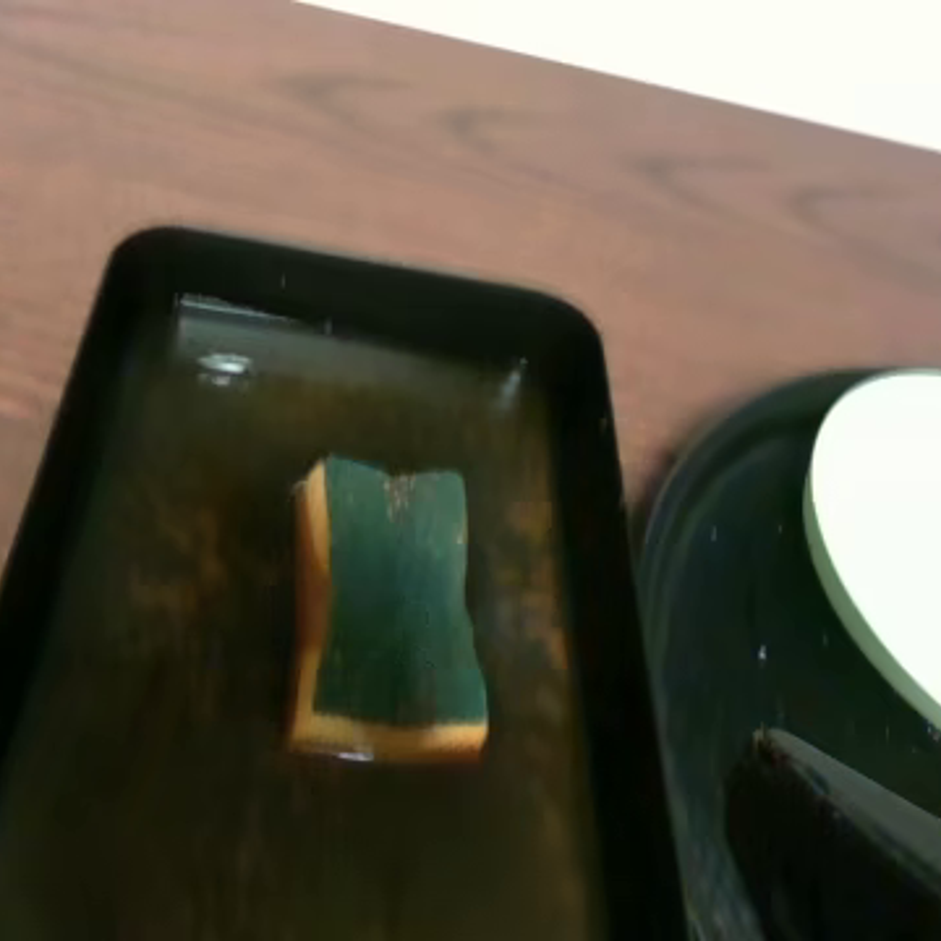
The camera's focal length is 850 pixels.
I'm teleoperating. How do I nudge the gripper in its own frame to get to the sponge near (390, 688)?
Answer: Right: 0.3 inches / down: 3.4 inches / forward: 4.6 inches.
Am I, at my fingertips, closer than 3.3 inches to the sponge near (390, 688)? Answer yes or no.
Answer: No.
